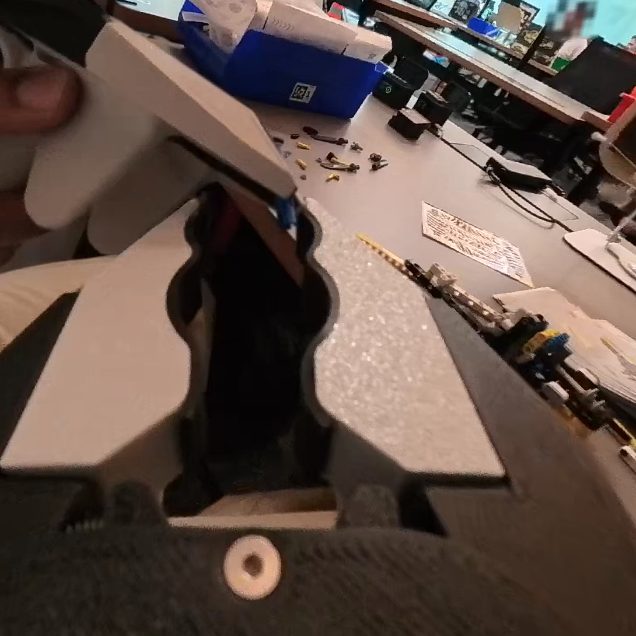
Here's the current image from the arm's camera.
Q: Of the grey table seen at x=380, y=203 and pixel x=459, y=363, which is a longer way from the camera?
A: grey table seen at x=380, y=203
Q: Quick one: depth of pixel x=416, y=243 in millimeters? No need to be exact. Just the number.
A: 556
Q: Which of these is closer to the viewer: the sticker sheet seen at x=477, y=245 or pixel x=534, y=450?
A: pixel x=534, y=450
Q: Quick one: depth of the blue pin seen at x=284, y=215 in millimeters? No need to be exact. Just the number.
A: 119
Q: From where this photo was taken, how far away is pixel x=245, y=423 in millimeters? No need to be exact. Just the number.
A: 287
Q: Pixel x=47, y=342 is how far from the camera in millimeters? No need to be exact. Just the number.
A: 78
